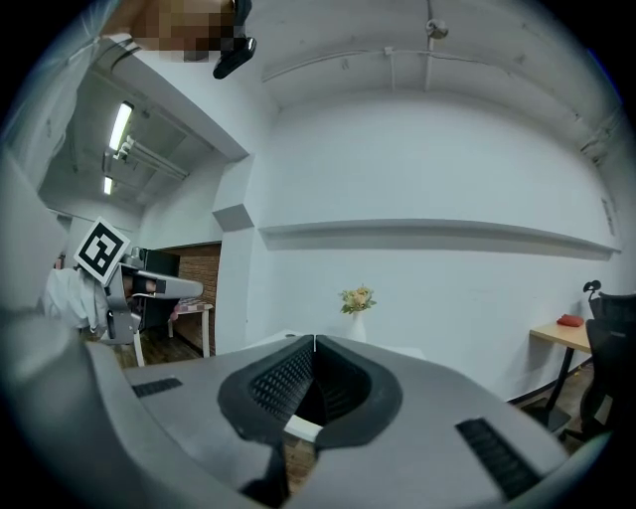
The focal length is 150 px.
Operator: Work out how far pixel (x=409, y=231) is from the camera's viewpoint. Roughly is fine.
Robot: 0.90 meters
Operator: I need to know which is nearer the camera, pixel (x=307, y=342) or pixel (x=360, y=194).
Robot: pixel (x=307, y=342)
Operator: distance camera pixel (x=199, y=248)
Roughly is fine.
Robot: 1.65 meters
Operator: how far pixel (x=409, y=231) from pixel (x=197, y=195)
Roughly is fine.
Robot: 2.57 meters
